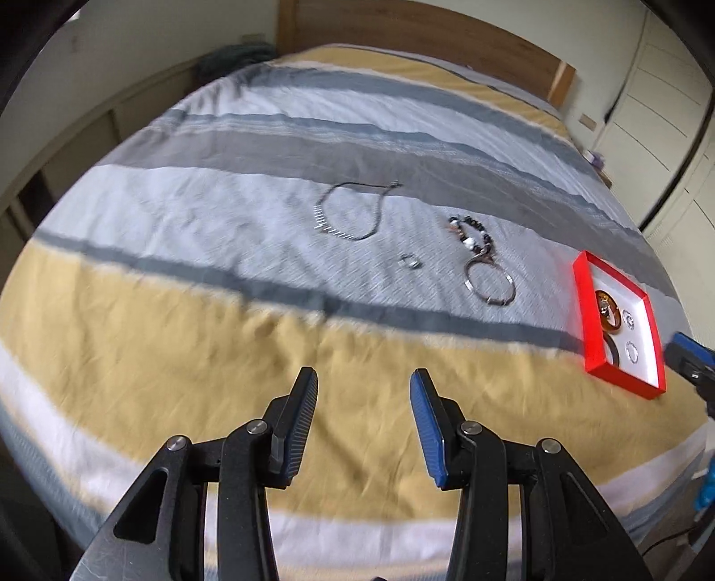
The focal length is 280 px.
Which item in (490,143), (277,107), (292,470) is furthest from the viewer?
(490,143)

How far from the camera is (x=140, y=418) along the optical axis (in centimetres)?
15.9

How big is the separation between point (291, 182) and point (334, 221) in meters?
0.101

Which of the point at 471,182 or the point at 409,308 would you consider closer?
the point at 409,308

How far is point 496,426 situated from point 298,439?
0.197 meters

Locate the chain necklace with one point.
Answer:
[352, 210]

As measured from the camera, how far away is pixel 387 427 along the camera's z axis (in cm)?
19.8

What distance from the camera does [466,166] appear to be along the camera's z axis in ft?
1.453

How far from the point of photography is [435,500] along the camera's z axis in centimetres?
17.1

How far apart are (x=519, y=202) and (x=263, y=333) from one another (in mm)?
456

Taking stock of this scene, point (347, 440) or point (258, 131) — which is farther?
point (258, 131)

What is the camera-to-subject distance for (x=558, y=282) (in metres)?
0.320

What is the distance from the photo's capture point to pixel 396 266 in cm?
28.5

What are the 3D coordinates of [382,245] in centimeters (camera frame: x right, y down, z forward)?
(2.1, -6.5, 29.9)

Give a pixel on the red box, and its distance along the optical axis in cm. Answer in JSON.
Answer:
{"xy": [585, 313], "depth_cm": 29.0}

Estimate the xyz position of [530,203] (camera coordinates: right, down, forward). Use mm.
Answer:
(312, -190, 423)

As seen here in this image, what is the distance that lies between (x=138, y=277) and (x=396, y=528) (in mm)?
336

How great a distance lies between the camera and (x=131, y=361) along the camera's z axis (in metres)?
0.179

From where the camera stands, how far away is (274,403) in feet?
0.290
